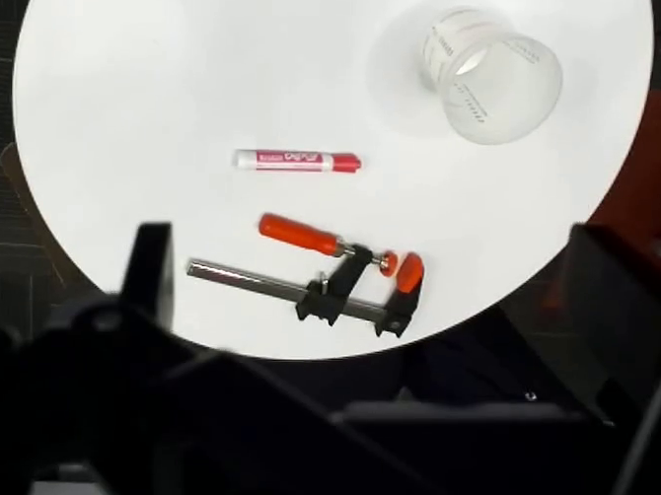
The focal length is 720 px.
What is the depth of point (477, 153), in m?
0.72
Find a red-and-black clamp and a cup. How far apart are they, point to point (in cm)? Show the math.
Red-and-black clamp: pixel (324, 300), depth: about 78.3 cm
Cup: pixel (486, 77), depth: about 60.2 cm
Offset across the image: about 24.6 cm
Depth offset = 78.3 - 60.2 = 18.1 cm
Straight-line distance = sqrt(offset across the image^2 + depth offset^2) = sqrt(24.6^2 + 18.1^2) = 30.5 cm
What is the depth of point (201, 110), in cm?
67.8
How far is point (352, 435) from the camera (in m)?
0.08
